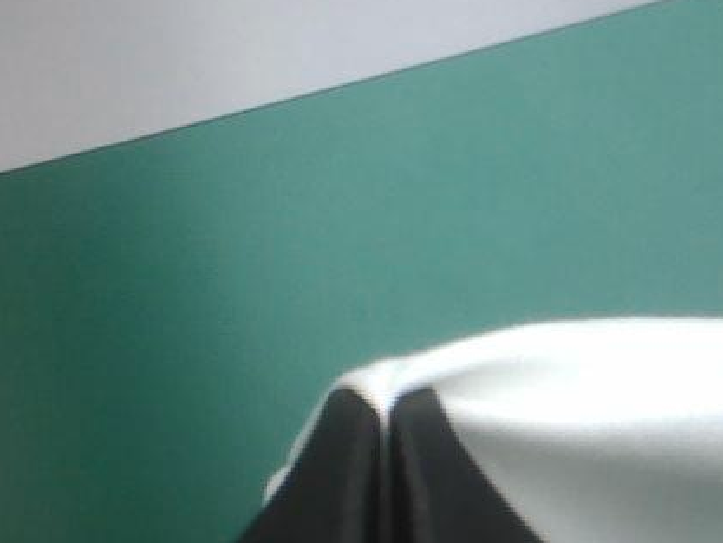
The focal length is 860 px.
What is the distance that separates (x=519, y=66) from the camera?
69.4cm

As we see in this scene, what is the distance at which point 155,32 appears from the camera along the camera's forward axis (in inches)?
71.21

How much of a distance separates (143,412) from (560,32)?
0.46m

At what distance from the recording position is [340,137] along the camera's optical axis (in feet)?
2.17

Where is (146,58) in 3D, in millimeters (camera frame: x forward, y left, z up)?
(1768, 445, 443)

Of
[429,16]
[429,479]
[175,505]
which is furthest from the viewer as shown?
[429,16]

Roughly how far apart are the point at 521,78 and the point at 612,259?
183mm

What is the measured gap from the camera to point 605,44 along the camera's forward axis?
0.70 meters

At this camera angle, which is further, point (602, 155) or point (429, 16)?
point (429, 16)

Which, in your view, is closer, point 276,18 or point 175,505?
point 175,505

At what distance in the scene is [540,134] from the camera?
653 mm

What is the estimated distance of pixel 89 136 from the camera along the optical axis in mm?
1661

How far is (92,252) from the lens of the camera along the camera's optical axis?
0.61 m

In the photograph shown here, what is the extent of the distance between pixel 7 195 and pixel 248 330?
22.2cm

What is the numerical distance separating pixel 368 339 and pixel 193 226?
158 mm

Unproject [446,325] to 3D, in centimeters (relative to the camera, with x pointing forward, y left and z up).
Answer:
(56.5, -5.6, -3.5)

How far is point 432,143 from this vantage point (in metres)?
0.65

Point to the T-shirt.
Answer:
[663, 441]
